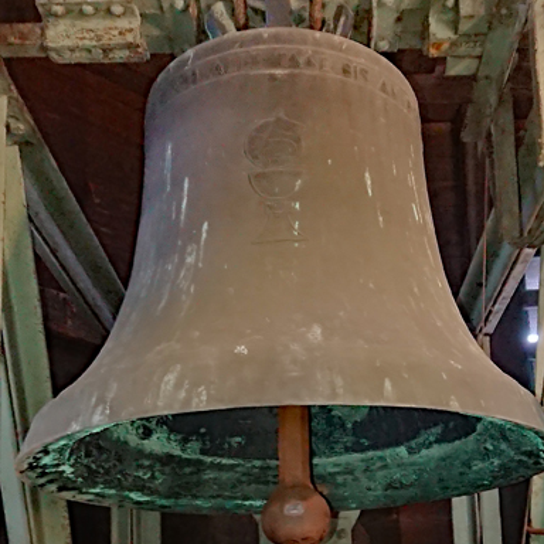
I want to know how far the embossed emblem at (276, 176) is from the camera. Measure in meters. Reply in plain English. Somewhere near 2.94 metres.
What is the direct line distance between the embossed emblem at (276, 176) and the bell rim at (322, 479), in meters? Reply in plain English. Just about 0.92 metres.
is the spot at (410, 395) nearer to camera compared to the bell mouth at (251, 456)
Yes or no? Yes.
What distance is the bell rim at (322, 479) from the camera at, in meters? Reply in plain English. It's roughly 3.54 metres from the lens.
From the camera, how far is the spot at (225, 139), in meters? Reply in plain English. The depth is 3.00 metres.
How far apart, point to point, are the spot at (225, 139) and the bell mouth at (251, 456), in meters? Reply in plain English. It's about 0.91 metres.
